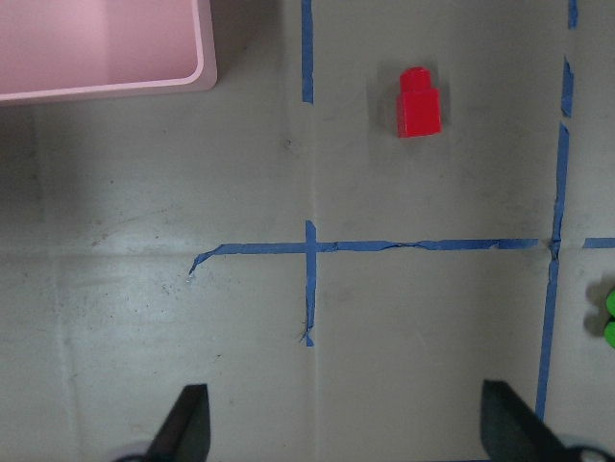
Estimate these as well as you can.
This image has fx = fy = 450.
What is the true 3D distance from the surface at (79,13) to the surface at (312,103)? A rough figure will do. 22 centimetres.
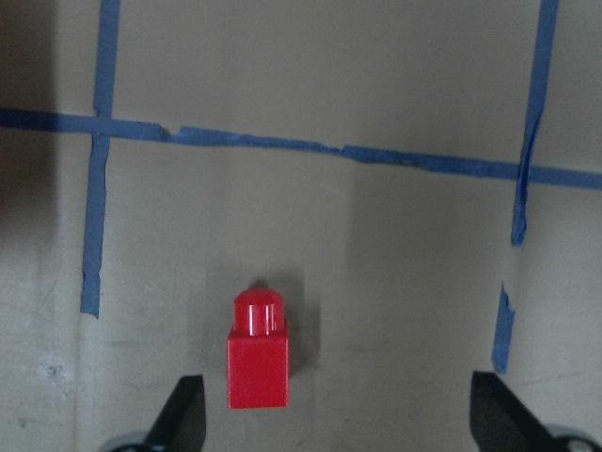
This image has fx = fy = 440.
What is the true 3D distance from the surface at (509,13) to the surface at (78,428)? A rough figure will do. 33 centimetres.
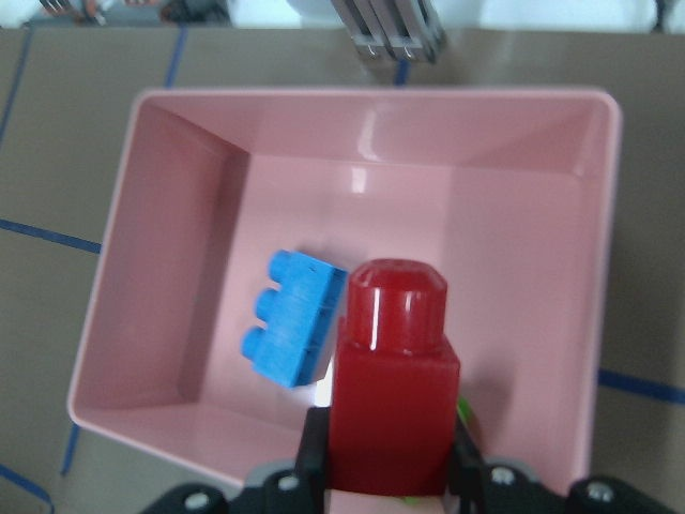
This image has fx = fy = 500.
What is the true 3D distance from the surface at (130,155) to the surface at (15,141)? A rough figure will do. 33 centimetres.
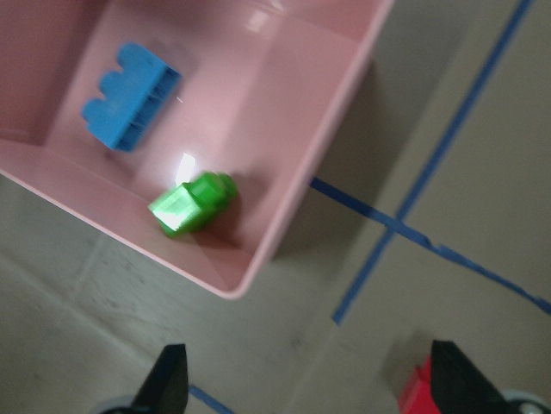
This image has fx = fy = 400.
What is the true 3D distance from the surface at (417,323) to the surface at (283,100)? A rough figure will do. 23 centimetres.
